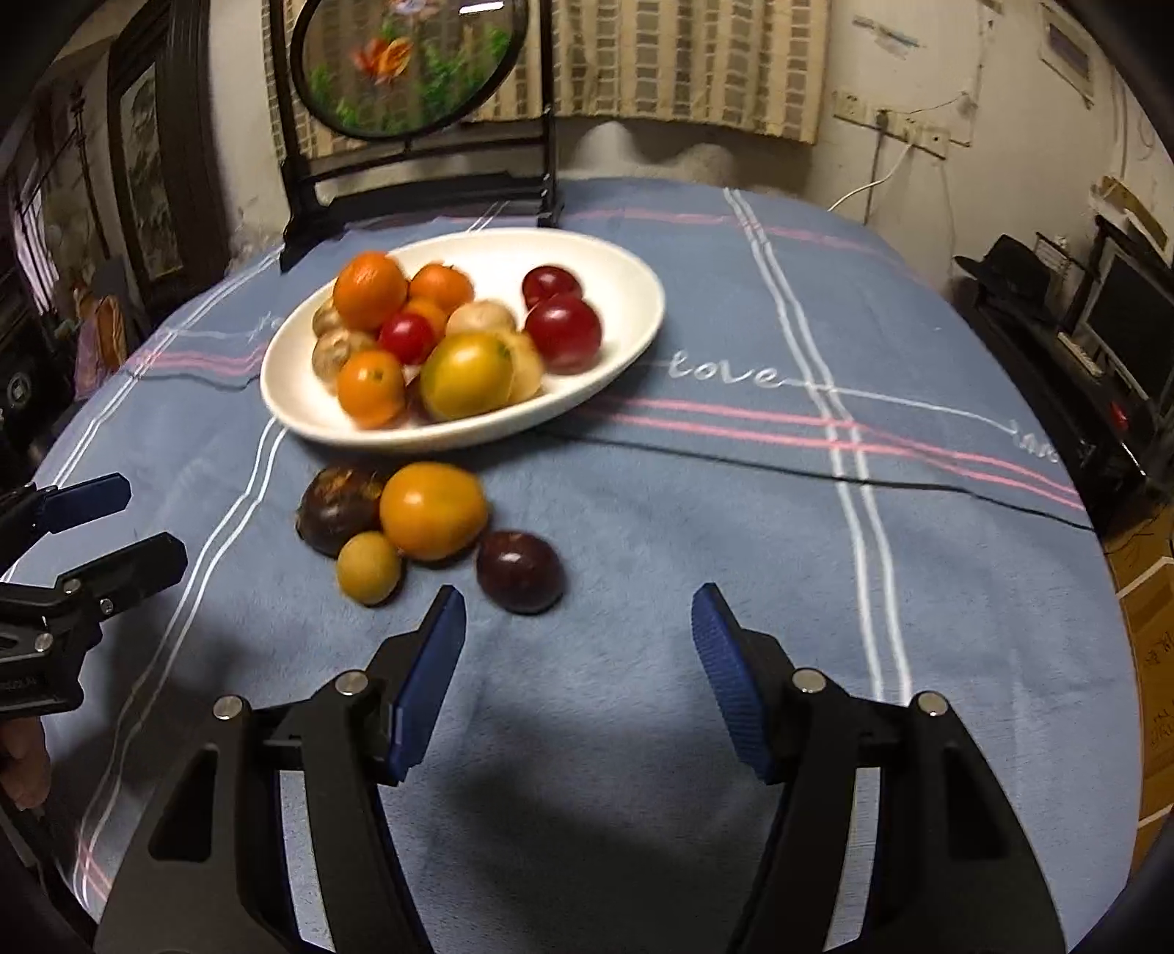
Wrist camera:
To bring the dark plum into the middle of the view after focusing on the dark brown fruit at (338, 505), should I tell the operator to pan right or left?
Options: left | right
right
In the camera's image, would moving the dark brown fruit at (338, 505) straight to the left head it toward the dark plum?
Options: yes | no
no
